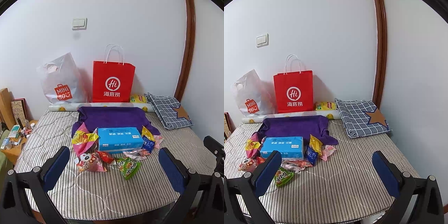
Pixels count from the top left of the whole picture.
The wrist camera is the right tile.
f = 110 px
Along the camera's viewing axis, the spot at pixel <262, 160> is 27.0 cm out.
The checked cloth at <360, 118> has a depth from the camera of 60.7 cm.
The depth of the blue tissue pack at <283, 147> is 32.5 cm.
